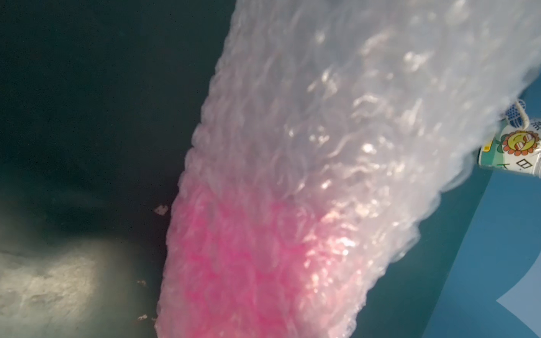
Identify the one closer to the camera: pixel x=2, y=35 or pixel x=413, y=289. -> pixel x=2, y=35
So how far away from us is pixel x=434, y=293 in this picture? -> 51.1 centimeters
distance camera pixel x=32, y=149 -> 8.8 centimeters
